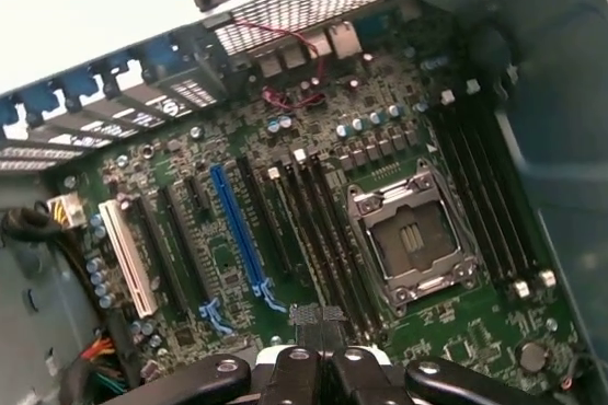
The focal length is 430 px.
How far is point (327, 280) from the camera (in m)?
0.32
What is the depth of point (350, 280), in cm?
32.1
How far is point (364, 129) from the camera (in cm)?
32.6
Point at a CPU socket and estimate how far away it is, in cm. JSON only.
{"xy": [419, 242], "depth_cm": 32.2}
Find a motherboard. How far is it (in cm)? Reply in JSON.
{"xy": [353, 196], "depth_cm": 32.4}
